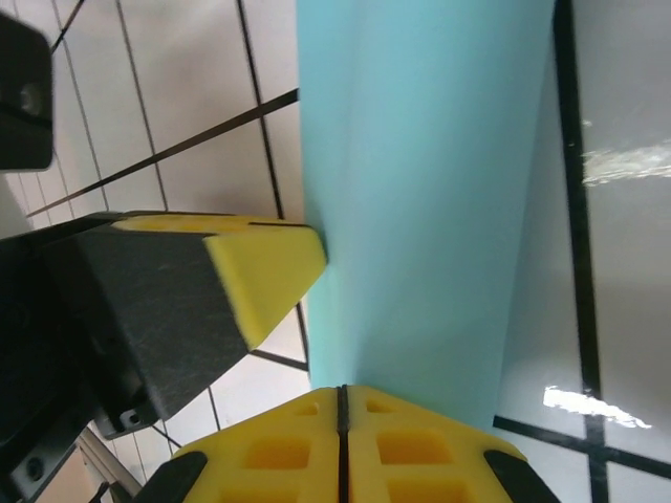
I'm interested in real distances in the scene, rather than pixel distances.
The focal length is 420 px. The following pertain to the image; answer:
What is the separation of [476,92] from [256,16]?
0.088 meters

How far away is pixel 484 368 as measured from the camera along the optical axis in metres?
0.107

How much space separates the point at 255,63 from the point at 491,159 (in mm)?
94

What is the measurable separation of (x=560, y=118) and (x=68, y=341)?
5.45 inches

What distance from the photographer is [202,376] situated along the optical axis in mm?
119

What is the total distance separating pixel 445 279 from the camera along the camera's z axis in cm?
10.8

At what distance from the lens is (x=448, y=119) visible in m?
0.097

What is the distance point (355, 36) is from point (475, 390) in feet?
0.331

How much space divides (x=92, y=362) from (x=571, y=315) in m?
0.129

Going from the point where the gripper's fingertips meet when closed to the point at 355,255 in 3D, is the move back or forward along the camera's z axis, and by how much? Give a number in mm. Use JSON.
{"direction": "forward", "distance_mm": 36}

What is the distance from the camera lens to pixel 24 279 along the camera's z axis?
0.108 metres

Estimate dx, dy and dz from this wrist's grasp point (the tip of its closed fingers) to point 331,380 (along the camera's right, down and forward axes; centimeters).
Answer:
(-0.3, 1.1, 5.8)

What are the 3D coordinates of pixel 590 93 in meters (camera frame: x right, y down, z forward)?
(0.049, -0.031, 0.079)

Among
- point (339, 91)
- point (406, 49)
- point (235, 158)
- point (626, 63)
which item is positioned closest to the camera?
point (626, 63)

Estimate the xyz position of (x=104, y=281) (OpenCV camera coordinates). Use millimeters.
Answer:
(-62, 7, 110)

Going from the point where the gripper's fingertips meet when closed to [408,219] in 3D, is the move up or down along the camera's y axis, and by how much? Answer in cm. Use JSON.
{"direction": "up", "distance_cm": 4.4}

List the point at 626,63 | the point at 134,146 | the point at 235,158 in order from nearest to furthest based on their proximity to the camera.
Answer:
the point at 626,63
the point at 235,158
the point at 134,146

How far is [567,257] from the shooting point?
8.9 centimetres

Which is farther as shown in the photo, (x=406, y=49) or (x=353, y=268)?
(x=353, y=268)

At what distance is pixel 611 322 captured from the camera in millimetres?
86

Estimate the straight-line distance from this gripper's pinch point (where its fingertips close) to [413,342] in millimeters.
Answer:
34

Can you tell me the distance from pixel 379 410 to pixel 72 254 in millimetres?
90

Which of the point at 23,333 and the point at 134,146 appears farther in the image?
the point at 134,146

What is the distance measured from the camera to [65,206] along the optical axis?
378 millimetres

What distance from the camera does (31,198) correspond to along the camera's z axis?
0.482 m

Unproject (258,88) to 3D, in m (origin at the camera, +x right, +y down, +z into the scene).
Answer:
(-0.027, -0.060, 0.147)

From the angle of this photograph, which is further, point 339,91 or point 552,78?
point 339,91
